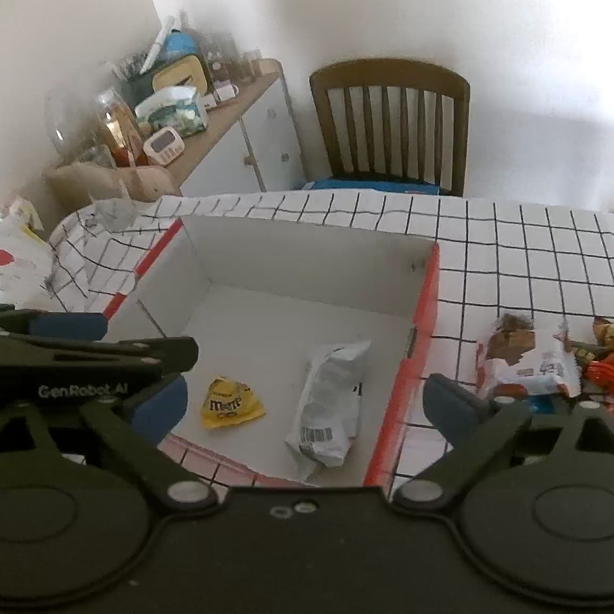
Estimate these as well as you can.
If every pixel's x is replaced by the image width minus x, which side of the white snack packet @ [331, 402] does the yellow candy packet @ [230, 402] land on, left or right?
right

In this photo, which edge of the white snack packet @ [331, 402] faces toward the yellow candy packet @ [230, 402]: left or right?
left

